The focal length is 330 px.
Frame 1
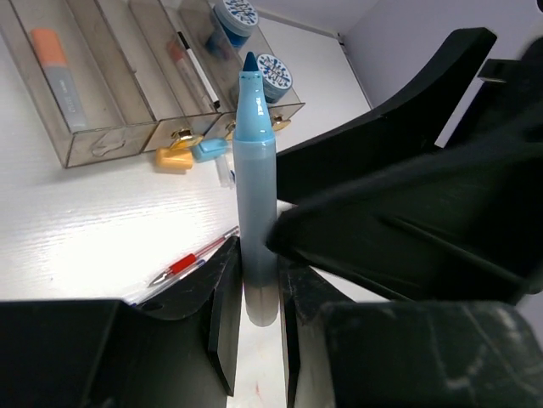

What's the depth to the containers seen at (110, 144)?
Close to 31.4 centimetres.
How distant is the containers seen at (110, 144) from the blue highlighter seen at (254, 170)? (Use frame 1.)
Around 25.8 centimetres, point to point.
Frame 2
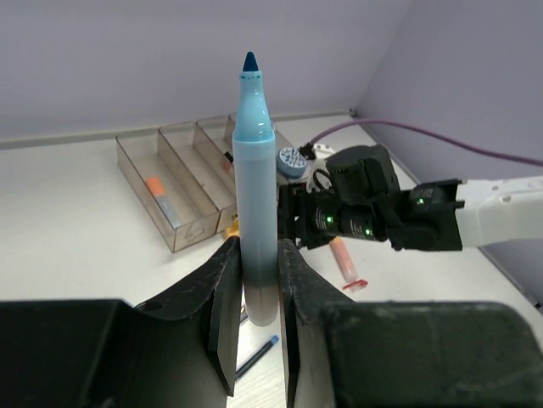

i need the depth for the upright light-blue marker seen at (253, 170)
The camera is 10.9 centimetres from the upright light-blue marker seen at (253, 170).
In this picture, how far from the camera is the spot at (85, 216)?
About 51.4 centimetres from the camera.
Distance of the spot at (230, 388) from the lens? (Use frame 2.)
Its depth is about 7.2 centimetres.
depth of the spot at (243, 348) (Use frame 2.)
It's about 9.3 centimetres away.
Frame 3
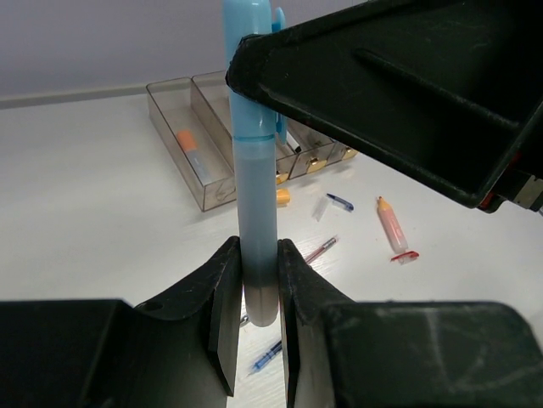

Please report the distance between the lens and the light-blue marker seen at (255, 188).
11.2 centimetres or so.
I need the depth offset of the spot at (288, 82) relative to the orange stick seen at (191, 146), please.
Close to -43.8 centimetres.
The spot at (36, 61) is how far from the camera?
It's about 51.5 centimetres away.
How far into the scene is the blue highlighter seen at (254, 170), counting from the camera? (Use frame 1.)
The camera is 10.9 centimetres from the blue highlighter seen at (254, 170).
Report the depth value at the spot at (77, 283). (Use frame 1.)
About 28.6 centimetres.
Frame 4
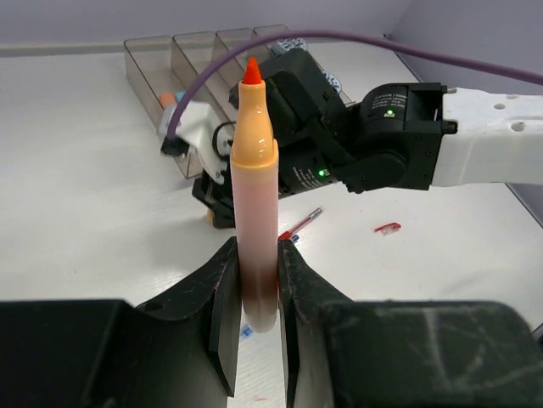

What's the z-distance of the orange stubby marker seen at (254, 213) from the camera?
It's about 10.5 centimetres away.
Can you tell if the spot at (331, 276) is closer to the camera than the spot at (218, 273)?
No.
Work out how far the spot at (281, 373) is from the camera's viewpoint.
Around 4.7 centimetres.
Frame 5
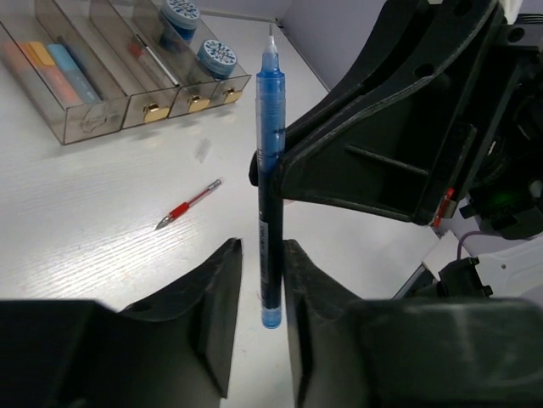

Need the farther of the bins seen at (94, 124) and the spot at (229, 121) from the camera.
The spot at (229, 121), I'd say.
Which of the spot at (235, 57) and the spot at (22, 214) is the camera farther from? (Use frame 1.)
Probably the spot at (235, 57).
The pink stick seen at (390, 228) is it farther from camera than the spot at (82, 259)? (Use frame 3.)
Yes.
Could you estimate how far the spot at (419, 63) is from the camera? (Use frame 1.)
71.8 centimetres from the camera.
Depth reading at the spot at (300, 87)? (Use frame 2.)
The depth is 84.9 centimetres.
